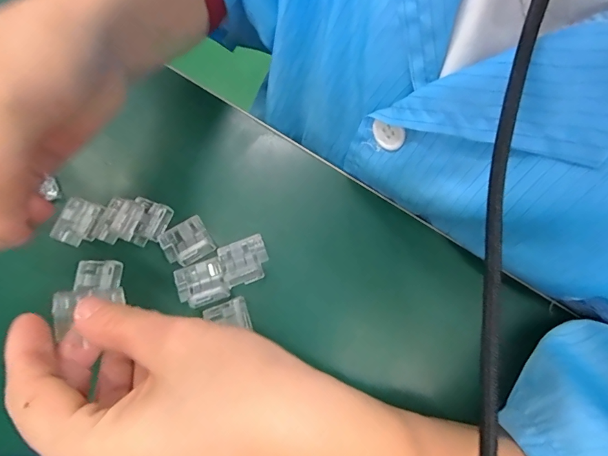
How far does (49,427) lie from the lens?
0.123m

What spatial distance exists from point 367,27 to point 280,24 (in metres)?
0.065

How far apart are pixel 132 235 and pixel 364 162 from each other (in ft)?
0.495

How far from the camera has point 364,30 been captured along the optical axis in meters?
0.190

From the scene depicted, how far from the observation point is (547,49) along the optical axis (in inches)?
5.37

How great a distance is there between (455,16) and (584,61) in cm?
5.5

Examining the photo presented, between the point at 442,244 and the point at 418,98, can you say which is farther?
the point at 442,244

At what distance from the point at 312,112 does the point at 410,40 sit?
97 millimetres

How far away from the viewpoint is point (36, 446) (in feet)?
0.400

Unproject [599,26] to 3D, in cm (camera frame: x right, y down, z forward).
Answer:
(10.1, -6.9, 12.7)

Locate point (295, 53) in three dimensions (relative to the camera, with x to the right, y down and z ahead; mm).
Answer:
(-5, -107, 235)

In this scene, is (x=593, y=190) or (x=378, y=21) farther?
(x=378, y=21)

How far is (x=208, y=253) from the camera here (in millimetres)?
243

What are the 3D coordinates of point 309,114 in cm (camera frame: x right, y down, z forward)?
(0.4, -7.8, 26.2)

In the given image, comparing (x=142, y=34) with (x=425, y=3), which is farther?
(x=142, y=34)

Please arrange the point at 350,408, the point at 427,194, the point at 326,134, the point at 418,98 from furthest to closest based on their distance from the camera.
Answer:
the point at 326,134 > the point at 427,194 > the point at 418,98 > the point at 350,408

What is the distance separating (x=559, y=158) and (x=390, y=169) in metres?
0.081

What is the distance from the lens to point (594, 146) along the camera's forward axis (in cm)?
13.7

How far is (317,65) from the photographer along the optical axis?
228mm

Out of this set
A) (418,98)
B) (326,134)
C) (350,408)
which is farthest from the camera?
(326,134)

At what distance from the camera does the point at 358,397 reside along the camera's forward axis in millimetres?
141

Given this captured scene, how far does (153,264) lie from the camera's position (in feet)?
0.809
